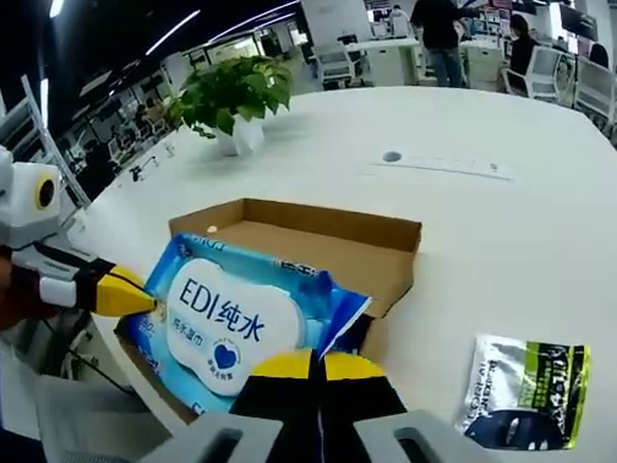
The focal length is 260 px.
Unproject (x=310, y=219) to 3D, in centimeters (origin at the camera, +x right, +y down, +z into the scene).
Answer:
(0.3, -1.7, 37.8)

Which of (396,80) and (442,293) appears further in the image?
(396,80)

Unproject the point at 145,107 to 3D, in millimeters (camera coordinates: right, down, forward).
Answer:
(-3823, -2906, 4616)

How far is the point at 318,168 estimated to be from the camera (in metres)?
0.543

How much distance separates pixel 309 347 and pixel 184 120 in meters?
0.718

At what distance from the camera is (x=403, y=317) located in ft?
0.862

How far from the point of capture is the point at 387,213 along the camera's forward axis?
1.268 ft

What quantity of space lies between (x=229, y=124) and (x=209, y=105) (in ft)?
0.297

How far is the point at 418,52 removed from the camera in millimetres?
2293

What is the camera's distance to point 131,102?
4.464 metres

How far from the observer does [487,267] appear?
26.5 centimetres

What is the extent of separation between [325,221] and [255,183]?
0.279 m

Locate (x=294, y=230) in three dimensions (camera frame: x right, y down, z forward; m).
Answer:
(-0.021, -0.001, 0.392)

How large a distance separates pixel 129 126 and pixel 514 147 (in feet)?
21.634

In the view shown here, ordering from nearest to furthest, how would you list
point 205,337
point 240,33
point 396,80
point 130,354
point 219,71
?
1. point 205,337
2. point 130,354
3. point 219,71
4. point 396,80
5. point 240,33

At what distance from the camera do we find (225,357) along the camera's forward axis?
0.123 metres

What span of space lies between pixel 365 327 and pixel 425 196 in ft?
0.921

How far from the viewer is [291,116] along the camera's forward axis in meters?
0.874

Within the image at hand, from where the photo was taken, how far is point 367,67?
2.720 meters

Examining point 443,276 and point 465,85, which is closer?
point 443,276

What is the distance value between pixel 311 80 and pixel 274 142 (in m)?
3.905

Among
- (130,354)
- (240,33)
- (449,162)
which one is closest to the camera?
(130,354)

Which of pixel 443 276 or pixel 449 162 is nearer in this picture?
pixel 443 276
